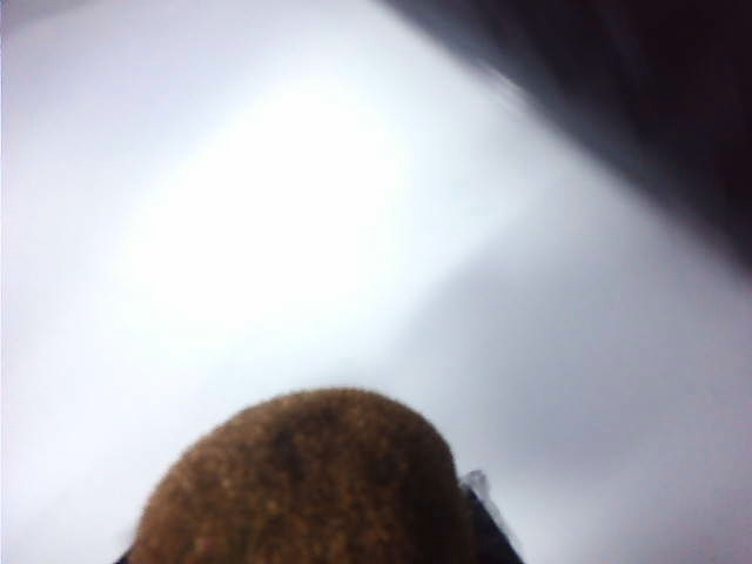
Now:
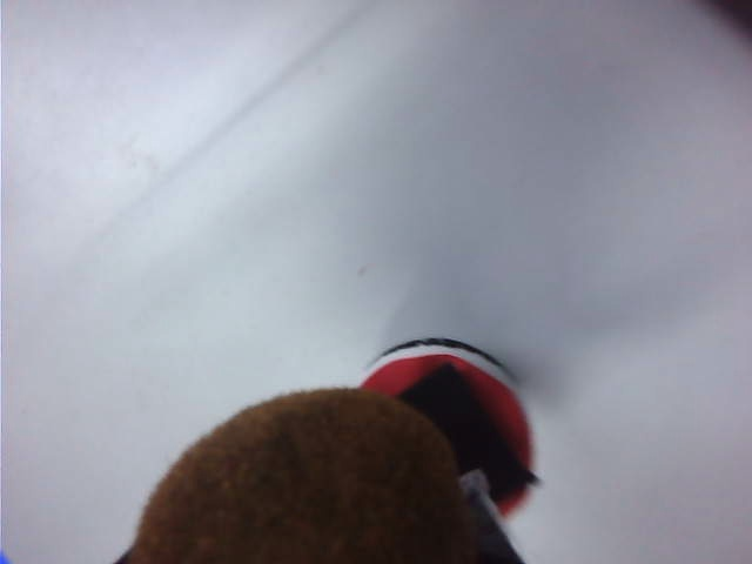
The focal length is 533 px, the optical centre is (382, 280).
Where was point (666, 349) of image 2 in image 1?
[535, 498]
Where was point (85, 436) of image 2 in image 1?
[74, 516]
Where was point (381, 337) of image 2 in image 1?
hidden
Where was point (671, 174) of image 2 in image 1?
[534, 316]
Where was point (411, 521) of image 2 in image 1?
on the gripper
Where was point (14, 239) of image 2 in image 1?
[59, 350]
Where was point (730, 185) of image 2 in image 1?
[592, 328]
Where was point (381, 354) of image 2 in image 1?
hidden
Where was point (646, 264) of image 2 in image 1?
[513, 405]
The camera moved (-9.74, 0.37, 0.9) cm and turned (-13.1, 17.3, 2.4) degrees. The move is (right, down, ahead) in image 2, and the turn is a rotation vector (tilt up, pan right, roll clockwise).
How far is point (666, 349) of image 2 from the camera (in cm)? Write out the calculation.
Match in image 1: (535, 498)
Lens distortion: small
Corrected for the turn = (535, 498) rotated by (13.1, -17.3, -2.4) degrees = (371, 357)
Disparity in x = 371 - 666 = -295 px
Pixels from centre = 371 - 382 = -11 px
Depth = (focal length × move right - pixels from centre × move ahead) / disparity = (533 × (-9.74) - (-11) × 0.9) / (-295) = (-5191.42 - (-9.9)) / (-295) = -5181.52 / (-295) = 17.6 cm
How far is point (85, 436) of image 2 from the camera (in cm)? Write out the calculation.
Match in image 1: (74, 516)
Lens distortion: small
Corrected for the turn = (74, 516) rotated by (13.1, -17.3, -2.4) degrees = (-141, 439)
Disparity in x = -141 - 85 = -226 px
Pixels from centre = -141 - 382 = -523 px
Depth = (focal length × move right - pixels from centre × move ahead) / disparity = (533 × (-9.74) - (-523) × 0.9) / (-226) = (-5191.42 - (-470.7)) / (-226) = -4720.72 / (-226) = 20.9 cm
